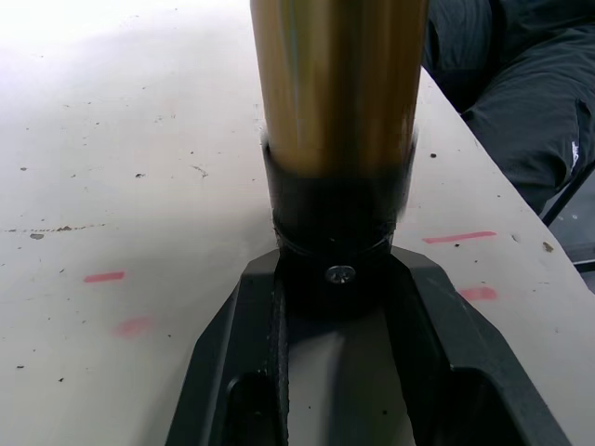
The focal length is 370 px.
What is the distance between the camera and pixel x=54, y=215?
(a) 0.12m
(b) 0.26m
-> a
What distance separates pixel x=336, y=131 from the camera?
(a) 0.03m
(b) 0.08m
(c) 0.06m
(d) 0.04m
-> c
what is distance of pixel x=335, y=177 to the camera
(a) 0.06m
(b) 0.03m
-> a
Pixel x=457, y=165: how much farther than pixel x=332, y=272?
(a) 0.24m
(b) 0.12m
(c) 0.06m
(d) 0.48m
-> c
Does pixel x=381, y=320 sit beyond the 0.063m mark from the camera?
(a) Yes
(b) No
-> a
